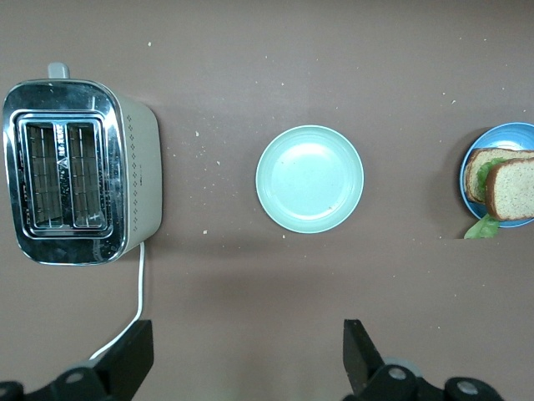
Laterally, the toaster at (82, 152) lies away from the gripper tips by 24.8 cm to the left.
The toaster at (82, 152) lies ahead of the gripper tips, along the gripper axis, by 28.8 cm.
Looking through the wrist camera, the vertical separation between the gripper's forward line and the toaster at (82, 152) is 10.9 cm up.
